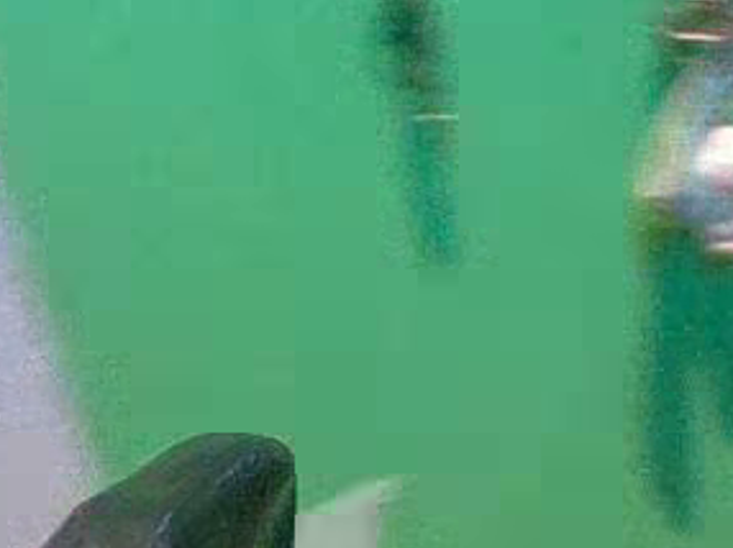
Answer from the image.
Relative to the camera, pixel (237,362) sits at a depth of 233 mm.
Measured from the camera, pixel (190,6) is 218 mm away.
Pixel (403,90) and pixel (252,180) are 40 mm apart.
